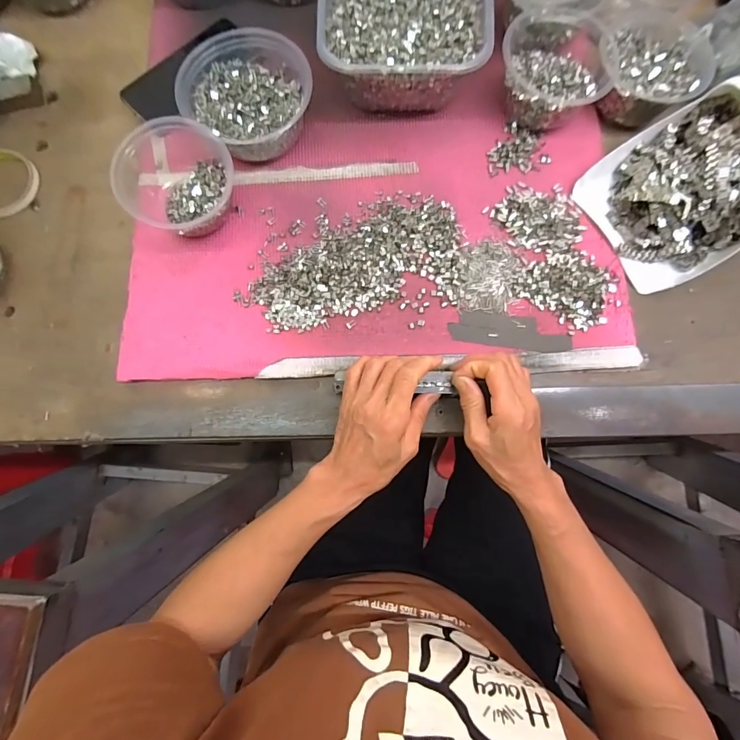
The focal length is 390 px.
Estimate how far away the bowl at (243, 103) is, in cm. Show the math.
Endpoints: (174, 94), (311, 94)
Physical size ≈ 14.9 cm
Apparent size = 311 - 174 = 137 px
Distance = focal length × physical size / apparent size = 390 × 14.9 / 137 = 42.4 cm
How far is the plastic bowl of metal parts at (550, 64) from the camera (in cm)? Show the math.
Endpoints: (549, 13), (549, 130)
Physical size ≈ 12.7 cm
Apparent size = 130 - 13 = 117 px
Distance = focal length × physical size / apparent size = 390 × 12.7 / 117 = 42.3 cm
